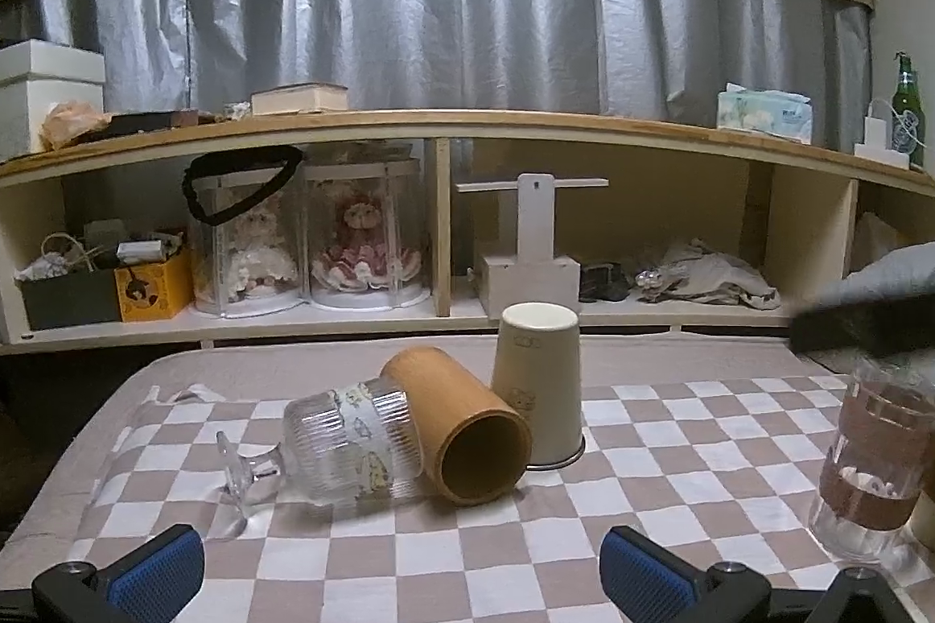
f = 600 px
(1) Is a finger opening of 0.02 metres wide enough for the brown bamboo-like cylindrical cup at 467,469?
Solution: No.
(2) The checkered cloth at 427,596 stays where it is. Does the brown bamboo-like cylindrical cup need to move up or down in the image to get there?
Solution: down
